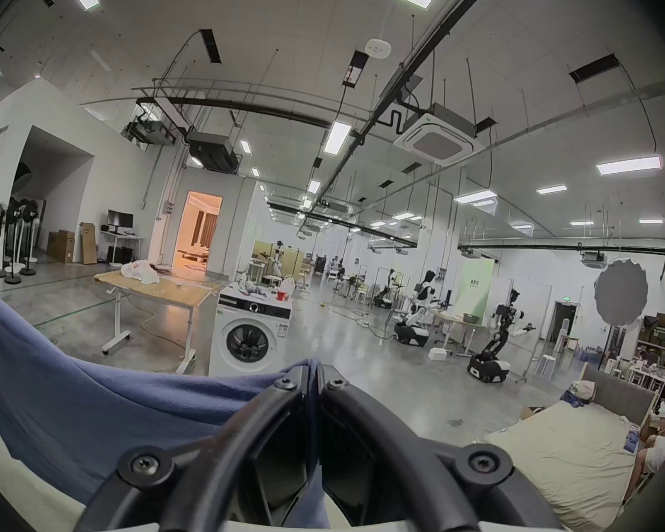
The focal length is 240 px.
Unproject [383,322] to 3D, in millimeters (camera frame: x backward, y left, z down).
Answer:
(-6185, -1400, 1516)

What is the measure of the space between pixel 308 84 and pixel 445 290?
6.779 meters

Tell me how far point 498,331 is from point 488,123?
4.491m

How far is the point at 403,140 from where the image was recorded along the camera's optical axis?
307.9cm

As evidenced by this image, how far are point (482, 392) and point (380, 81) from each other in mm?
5977

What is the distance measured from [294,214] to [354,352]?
19.349ft

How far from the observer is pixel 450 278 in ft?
21.939

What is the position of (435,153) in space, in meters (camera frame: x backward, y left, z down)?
(-3.136, -1.594, -1.711)

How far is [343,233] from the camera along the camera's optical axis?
27.594 ft

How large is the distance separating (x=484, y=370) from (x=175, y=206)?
26.898ft

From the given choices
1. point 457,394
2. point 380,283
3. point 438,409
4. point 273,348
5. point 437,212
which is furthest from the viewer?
point 380,283

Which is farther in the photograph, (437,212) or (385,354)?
(437,212)

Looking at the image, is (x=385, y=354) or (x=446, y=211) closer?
(x=385, y=354)

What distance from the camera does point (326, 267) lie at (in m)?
8.378

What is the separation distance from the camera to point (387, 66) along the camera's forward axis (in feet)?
11.585

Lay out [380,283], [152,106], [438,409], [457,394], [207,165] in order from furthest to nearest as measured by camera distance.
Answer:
[380,283], [207,165], [152,106], [457,394], [438,409]

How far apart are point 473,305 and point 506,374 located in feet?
5.882

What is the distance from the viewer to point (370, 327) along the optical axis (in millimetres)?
5233

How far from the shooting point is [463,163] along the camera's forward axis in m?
4.660

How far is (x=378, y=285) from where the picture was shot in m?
8.246

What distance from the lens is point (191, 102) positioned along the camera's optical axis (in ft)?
10.587

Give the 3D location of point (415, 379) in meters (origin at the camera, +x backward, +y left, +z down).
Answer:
(-2.829, -1.132, 1.520)

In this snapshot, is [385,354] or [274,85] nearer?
[385,354]
